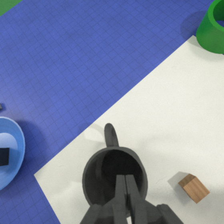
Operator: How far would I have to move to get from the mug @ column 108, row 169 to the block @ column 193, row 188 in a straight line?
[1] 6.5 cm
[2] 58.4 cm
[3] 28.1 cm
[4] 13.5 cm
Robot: 4
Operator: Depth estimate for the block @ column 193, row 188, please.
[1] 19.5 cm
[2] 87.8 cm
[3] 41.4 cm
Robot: 1
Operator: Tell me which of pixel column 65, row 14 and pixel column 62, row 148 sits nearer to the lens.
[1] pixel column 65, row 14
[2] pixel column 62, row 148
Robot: 2
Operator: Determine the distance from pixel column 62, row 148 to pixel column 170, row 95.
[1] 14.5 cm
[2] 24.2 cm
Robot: 2
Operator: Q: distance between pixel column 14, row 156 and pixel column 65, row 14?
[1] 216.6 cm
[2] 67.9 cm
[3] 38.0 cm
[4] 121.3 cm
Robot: 3
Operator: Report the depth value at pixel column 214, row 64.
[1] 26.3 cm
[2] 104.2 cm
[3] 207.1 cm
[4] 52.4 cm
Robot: 1
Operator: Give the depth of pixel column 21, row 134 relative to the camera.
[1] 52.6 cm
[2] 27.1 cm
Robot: 2
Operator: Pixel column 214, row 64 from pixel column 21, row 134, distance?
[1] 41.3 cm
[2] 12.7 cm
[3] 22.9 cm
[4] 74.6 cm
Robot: 1
